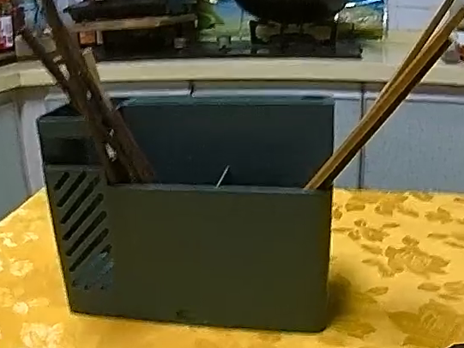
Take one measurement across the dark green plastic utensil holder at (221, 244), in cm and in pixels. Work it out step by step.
Physical size ≈ 17.0 cm
Edges: (185, 97), (185, 323)
Size in the image = 323 - 97 = 226 px
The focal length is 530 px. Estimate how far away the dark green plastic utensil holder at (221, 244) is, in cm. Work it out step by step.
Depth = focal length · physical size / size in the image = 530 · 17.0 / 226 = 39.9 cm
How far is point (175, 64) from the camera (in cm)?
111.2
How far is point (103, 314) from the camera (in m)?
0.416
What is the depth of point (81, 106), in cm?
33.1
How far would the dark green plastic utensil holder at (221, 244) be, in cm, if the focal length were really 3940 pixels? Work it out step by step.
Depth = focal length · physical size / size in the image = 3940 · 17.0 / 226 = 296.4 cm
